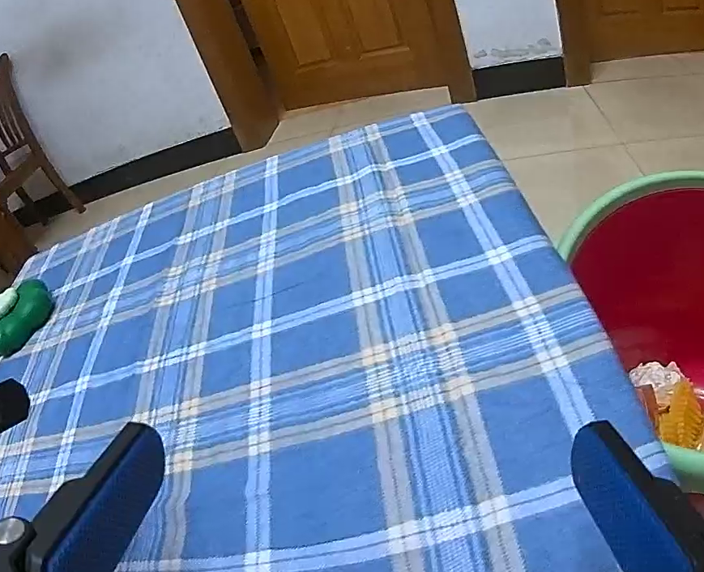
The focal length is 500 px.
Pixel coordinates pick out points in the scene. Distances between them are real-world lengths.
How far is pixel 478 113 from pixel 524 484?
1670 millimetres

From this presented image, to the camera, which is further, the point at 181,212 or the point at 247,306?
the point at 181,212

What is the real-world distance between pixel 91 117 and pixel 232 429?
2227 mm

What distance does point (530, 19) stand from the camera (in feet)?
4.907

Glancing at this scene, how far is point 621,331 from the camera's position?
410mm

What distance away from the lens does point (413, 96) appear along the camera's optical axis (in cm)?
192.3

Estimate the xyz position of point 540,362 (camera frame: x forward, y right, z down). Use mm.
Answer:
(225, 90, 37)

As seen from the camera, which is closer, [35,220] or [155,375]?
[155,375]

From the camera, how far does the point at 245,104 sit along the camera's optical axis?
1.923 metres

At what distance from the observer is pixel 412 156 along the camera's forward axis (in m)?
0.412

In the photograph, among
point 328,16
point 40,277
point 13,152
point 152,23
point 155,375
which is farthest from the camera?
point 13,152

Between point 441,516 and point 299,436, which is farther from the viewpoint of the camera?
point 299,436

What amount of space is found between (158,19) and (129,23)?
0.458 ft

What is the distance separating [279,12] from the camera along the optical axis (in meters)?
1.880

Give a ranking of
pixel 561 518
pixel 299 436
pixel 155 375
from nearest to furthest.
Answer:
pixel 561 518 → pixel 299 436 → pixel 155 375

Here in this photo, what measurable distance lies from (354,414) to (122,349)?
202 mm

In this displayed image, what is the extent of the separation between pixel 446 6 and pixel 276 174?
1.409 m

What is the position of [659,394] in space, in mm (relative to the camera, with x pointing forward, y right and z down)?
(395, 287, 102)

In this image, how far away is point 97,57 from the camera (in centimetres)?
176.5

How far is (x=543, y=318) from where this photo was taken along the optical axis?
24.4cm

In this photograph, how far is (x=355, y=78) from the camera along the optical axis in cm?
201.0

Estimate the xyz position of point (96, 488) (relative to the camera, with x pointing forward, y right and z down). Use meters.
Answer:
(0.082, -0.050, 0.039)

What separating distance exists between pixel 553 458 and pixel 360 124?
1.820 meters
